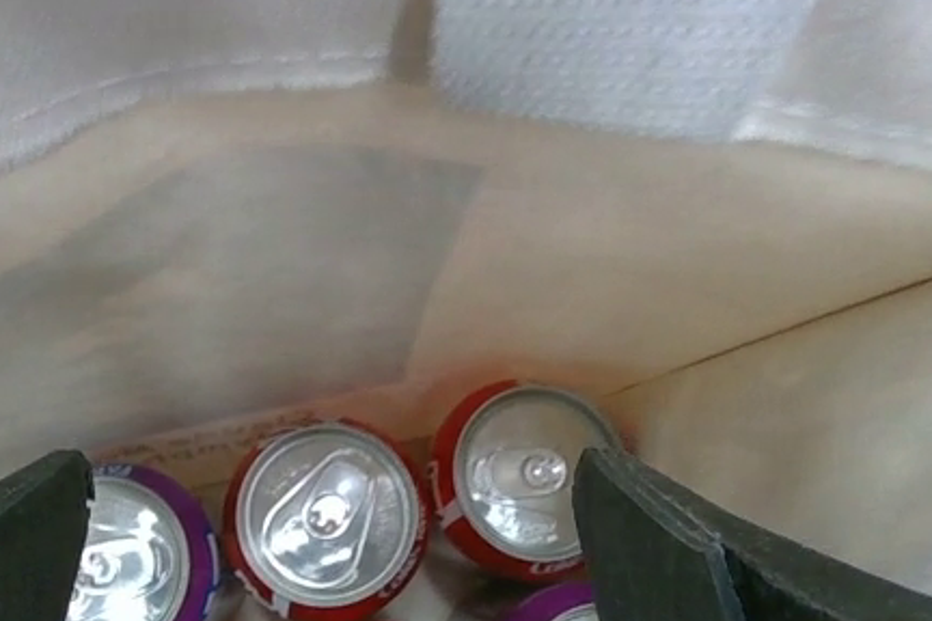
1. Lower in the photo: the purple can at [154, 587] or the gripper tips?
the purple can at [154, 587]
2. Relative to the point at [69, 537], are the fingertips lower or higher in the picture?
higher
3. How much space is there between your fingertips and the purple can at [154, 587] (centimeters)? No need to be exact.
12 centimeters
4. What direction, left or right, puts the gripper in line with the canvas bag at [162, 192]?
left
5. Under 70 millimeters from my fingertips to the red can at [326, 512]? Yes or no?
no
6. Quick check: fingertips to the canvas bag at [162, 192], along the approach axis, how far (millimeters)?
23 millimeters
